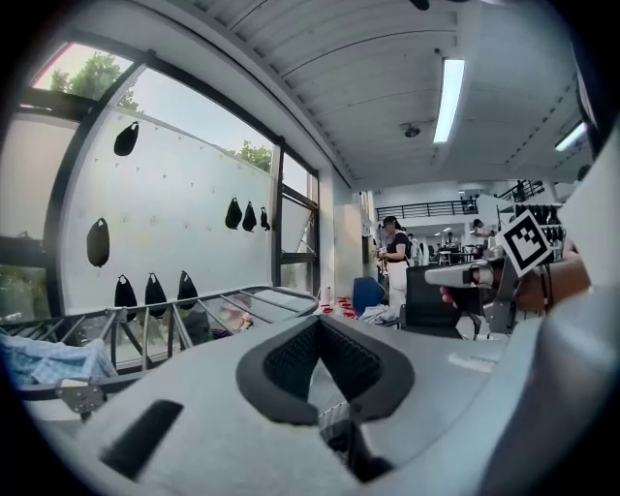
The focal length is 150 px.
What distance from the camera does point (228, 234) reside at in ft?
3.668

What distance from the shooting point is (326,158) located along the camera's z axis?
2.151m

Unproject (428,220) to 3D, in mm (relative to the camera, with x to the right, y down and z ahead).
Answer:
(5541, -1129, 6019)

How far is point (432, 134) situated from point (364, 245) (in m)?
2.099

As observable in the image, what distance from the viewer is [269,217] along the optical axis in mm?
1505

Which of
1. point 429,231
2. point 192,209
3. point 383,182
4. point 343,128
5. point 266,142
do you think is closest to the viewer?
point 192,209

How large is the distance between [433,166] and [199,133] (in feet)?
12.046

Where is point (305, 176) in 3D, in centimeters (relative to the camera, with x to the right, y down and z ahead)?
(-14.7, -110.6, 228.8)

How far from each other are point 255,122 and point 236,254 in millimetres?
1432

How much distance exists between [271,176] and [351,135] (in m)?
1.413

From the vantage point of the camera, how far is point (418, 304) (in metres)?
1.037

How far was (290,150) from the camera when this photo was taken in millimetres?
1812

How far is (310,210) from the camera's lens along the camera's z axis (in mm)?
2303

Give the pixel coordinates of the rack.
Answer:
(247,301)

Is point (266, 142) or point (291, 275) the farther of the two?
point (291, 275)

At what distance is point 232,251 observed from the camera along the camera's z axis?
3.756 ft

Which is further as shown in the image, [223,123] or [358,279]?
[358,279]

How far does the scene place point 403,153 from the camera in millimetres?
2172
